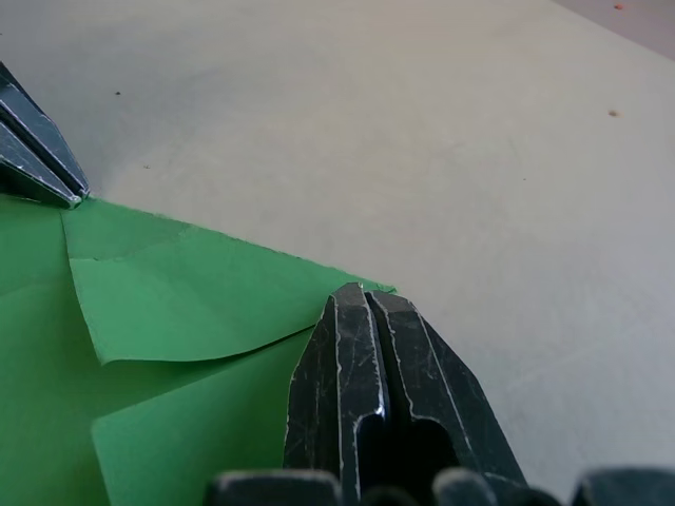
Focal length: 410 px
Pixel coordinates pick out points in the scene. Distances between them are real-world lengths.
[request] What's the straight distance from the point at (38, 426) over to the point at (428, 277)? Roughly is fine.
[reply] It's about 10 centimeters.
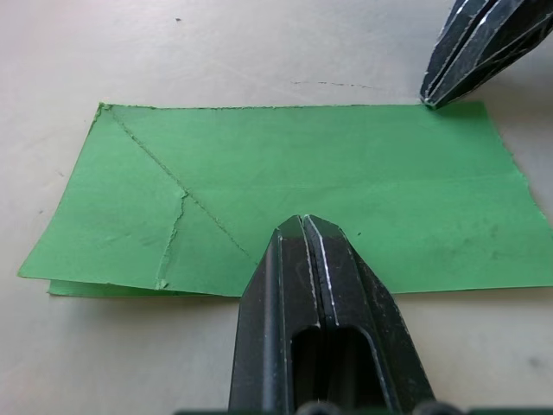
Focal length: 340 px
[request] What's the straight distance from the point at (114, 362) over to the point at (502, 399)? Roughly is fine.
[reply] It's about 10 centimeters.
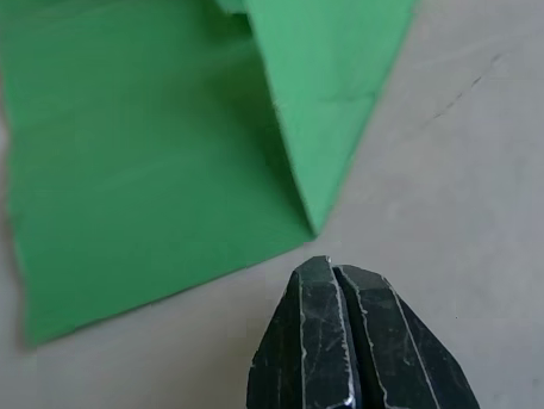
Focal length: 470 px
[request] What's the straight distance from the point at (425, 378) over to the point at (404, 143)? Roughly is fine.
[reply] It's about 8 centimeters.
